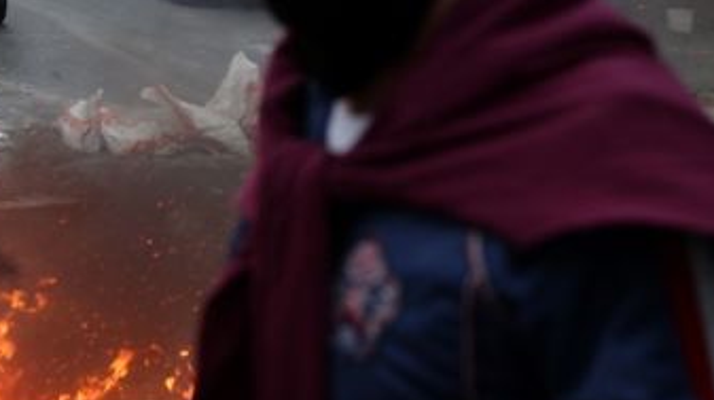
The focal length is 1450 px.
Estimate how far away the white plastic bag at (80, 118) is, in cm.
608.2
